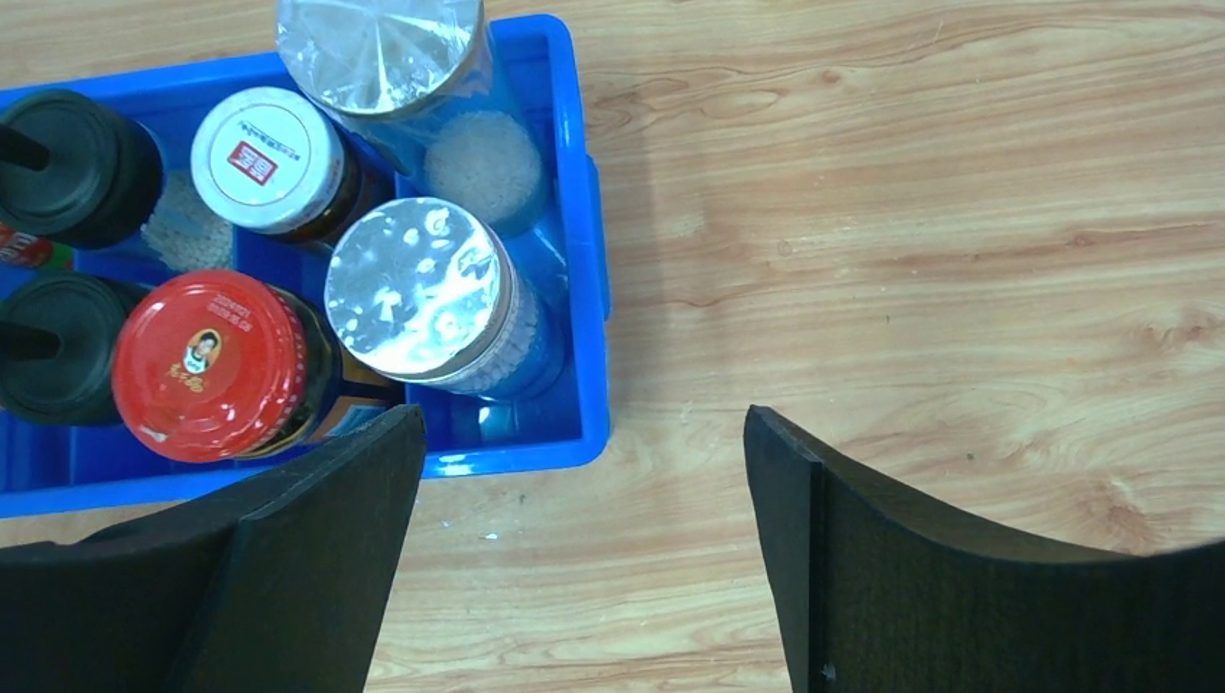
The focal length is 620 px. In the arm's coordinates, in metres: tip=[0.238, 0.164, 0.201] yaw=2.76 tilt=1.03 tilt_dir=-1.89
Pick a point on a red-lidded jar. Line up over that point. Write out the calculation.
Red-lidded jar: at (240, 386)
Going straight down, the gripper lands at: (631, 435)
Error right in the image ≈ -0.121 m
Error up in the image ≈ 0.014 m
Image right, in the arm's axes = (cos(yaw), sin(yaw)) = (cos(2.76), sin(2.76)) = (-0.928, 0.372)
Image up, in the arm's axes = (-sin(yaw), cos(yaw)) = (-0.372, -0.928)
Move = error right × image right + error up × image up = -0.121 × (-0.928, 0.372) + 0.014 × (-0.372, -0.928) = (0.107, -0.058) m
Goal = tip + move = (0.238, 0.164) + (0.107, -0.058) = (0.345, 0.106) m
Distance to move = √(0.107² + (-0.058)²) = 0.122 m
Lined up already (within 0.02 m)? 0.122 ≥ 0.02, so no
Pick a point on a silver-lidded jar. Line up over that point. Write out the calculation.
Silver-lidded jar: at (439, 318)
Going straight down, the gripper lands at: (631, 435)
Error right in the image ≈ -0.049 m
Error up in the image ≈ 0.033 m
Image right, in the arm's axes = (cos(yaw), sin(yaw)) = (cos(2.76), sin(2.76)) = (-0.928, 0.372)
Image up, in the arm's axes = (-sin(yaw), cos(yaw)) = (-0.372, -0.928)
Move = error right × image right + error up × image up = -0.049 × (-0.928, 0.372) + 0.033 × (-0.372, -0.928) = (0.033, -0.049) m
Goal = tip + move = (0.238, 0.164) + (0.033, -0.049) = (0.271, 0.115) m
Distance to move = √(0.033² + (-0.049)²) = 0.059 m
Lined up already (within 0.02 m)? 0.059 ≥ 0.02, so no
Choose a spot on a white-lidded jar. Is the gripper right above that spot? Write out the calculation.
White-lidded jar: at (286, 181)
Going straight down, the gripper lands at: (631, 435)
Error right in the image ≈ -0.137 m
Error up in the image ≈ 0.102 m
Image right, in the arm's axes = (cos(yaw), sin(yaw)) = (cos(2.76), sin(2.76)) = (-0.928, 0.372)
Image up, in the arm's axes = (-sin(yaw), cos(yaw)) = (-0.372, -0.928)
Move = error right × image right + error up × image up = -0.137 × (-0.928, 0.372) + 0.102 × (-0.372, -0.928) = (0.089, -0.146) m
Goal = tip + move = (0.238, 0.164) + (0.089, -0.146) = (0.327, 0.018) m
Distance to move = √(0.089² + (-0.146)²) = 0.171 m
Lined up (within 0.02 m)? 0.171 ≥ 0.02, so no
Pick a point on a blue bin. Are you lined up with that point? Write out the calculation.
Blue bin: at (70, 468)
Going straight down, the gripper lands at: (631, 435)
Error right in the image ≈ -0.262 m
Error up in the image ≈ -0.018 m
Image right, in the arm's axes = (cos(yaw), sin(yaw)) = (cos(2.76), sin(2.76)) = (-0.928, 0.372)
Image up, in the arm's axes = (-sin(yaw), cos(yaw)) = (-0.372, -0.928)
Move = error right × image right + error up × image up = -0.262 × (-0.928, 0.372) + (-0.018) × (-0.372, -0.928) = (0.250, -0.081) m
Goal = tip + move = (0.238, 0.164) + (0.250, -0.081) = (0.488, 0.083) m
Distance to move = √(0.250² + (-0.081)²) = 0.263 m
Lined up (within 0.02 m)? 0.263 ≥ 0.02, so no
